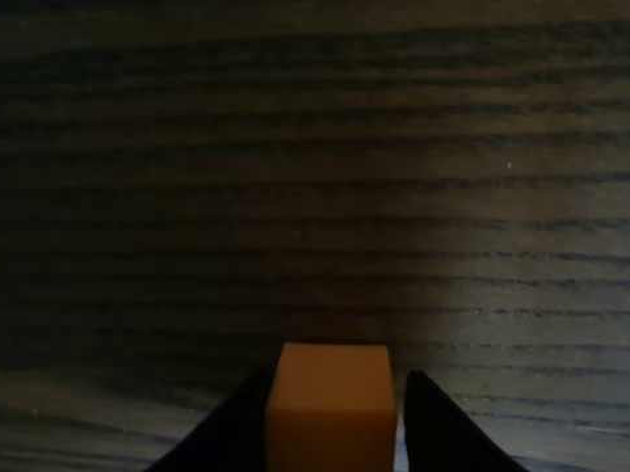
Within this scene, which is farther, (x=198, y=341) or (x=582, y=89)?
(x=198, y=341)

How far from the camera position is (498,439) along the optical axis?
0.107 m

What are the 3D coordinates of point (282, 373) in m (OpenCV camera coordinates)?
(-0.007, 0.029, 0.091)

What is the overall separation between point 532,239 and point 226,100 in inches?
2.95

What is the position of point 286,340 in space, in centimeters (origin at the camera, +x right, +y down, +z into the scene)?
(-0.7, 2.6, 10.5)

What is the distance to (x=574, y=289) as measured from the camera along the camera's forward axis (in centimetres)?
9.7

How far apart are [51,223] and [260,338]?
2.21 inches

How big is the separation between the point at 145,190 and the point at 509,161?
3.22 inches

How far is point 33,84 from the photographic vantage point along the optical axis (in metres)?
0.095

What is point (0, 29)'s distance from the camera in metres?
0.093

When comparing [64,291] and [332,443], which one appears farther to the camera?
[64,291]

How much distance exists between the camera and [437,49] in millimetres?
86

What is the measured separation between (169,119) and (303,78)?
31mm

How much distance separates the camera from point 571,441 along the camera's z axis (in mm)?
106

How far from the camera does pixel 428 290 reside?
99mm

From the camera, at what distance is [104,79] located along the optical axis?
0.093 meters

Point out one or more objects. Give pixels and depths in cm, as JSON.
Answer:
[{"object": "orange cube", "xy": [332, 401], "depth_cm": 8.2}, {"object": "wood table", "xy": [344, 171], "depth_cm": 9.4}]
